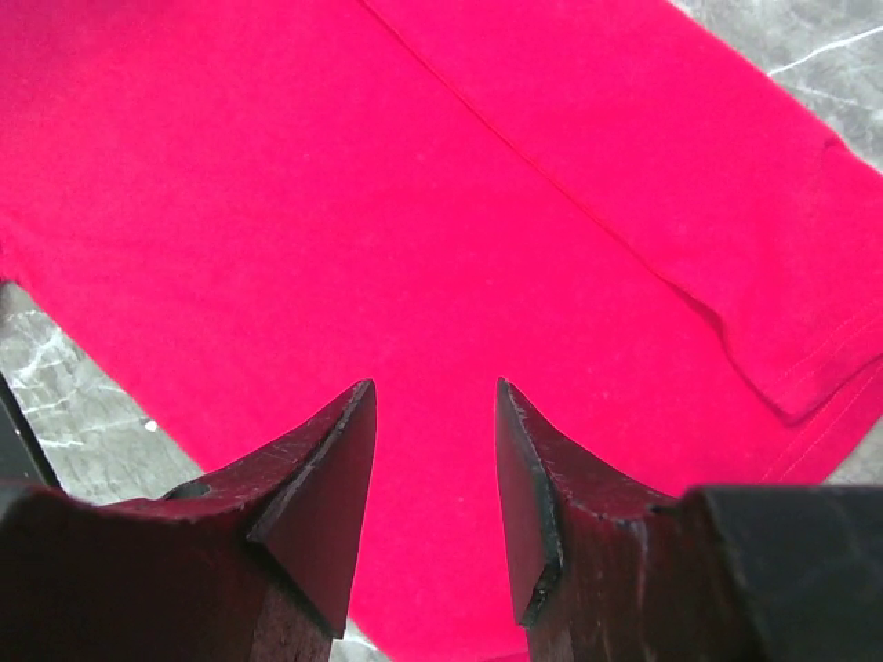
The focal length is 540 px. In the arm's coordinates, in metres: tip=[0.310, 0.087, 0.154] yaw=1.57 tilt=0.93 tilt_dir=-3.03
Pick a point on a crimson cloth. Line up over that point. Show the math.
Crimson cloth: pixel (271, 203)
Where the gripper would land: (485, 375)
Offset right in the picture ~ -0.123 m
Offset up in the picture ~ 0.098 m
Picture right, in the arm's axes = (cos(yaw), sin(yaw)) = (cos(1.57), sin(1.57)) = (0.001, 1.000)
Picture up, in the arm's axes = (-sin(yaw), cos(yaw)) = (-1.000, 0.001)
Move = offset right * picture right + offset up * picture up = -0.123 * (0.001, 1.000) + 0.098 * (-1.000, 0.001) = (-0.098, -0.123) m
Goal = tip + move = (0.310, 0.087) + (-0.098, -0.123) = (0.212, -0.036) m
Length of the move = sqrt((-0.098)**2 + (-0.123)**2) = 0.157 m
Lined up before the move (within 0.02 m)? 0.157 >= 0.02, so no
